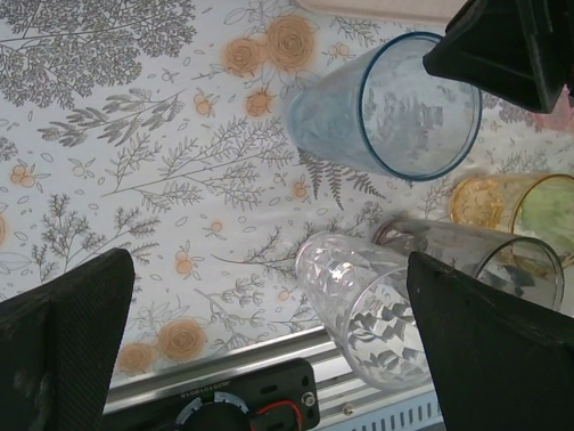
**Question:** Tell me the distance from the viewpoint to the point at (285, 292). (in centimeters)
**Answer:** 40.4 cm

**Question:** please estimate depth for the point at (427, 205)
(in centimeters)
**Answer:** 43.3 cm

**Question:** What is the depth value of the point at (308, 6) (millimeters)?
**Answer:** 356 mm

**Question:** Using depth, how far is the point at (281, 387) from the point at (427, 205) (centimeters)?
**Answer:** 21.8 cm

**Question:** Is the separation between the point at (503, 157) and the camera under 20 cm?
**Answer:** No

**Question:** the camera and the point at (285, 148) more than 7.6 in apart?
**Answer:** Yes

